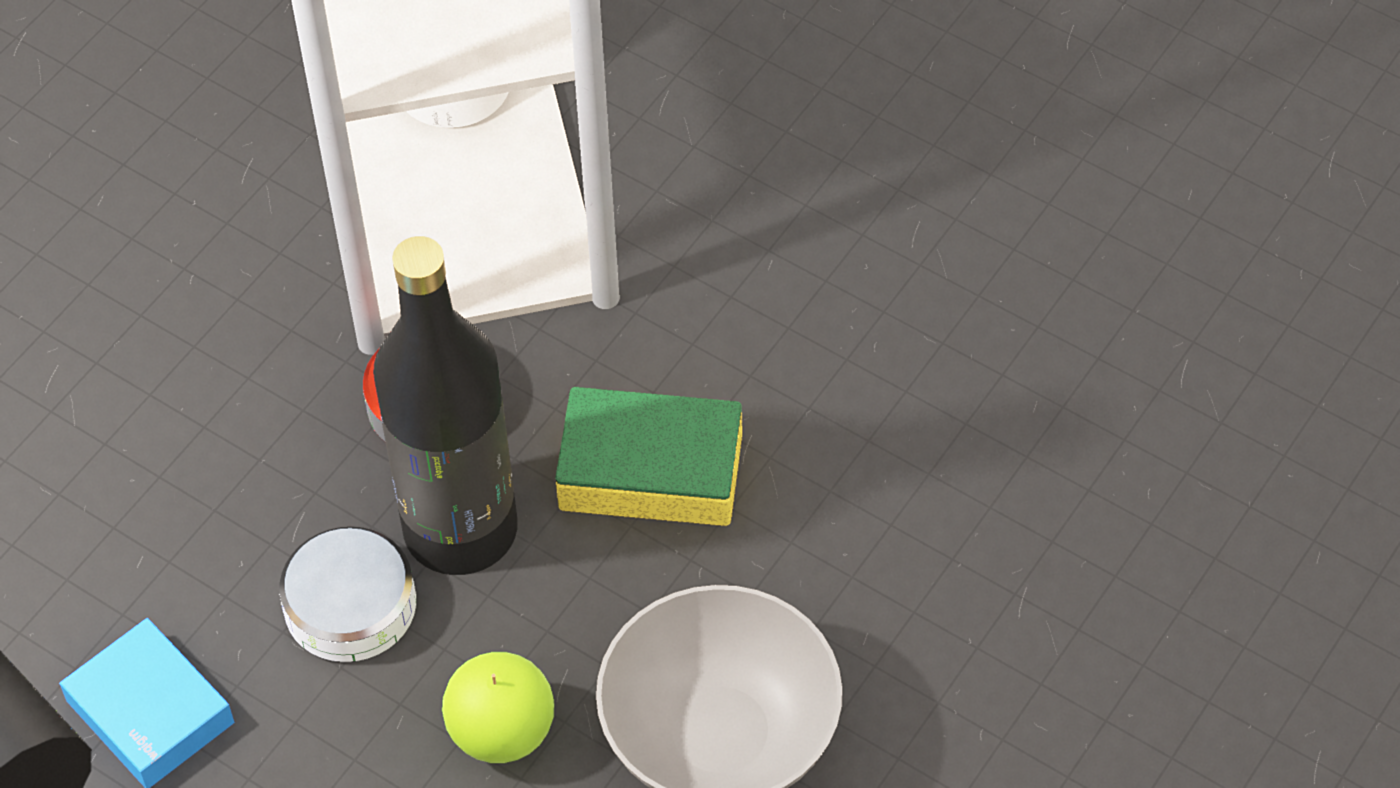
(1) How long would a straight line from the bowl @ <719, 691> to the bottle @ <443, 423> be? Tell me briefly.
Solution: Roughly 0.26 m.
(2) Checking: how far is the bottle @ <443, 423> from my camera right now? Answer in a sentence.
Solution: The depth is 1.87 m.
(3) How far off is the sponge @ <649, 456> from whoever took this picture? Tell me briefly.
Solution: Maybe 2.02 m.
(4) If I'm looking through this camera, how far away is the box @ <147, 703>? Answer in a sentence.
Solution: It's roughly 1.95 m from the lens.
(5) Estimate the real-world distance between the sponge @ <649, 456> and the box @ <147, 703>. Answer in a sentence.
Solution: I get 0.36 m.
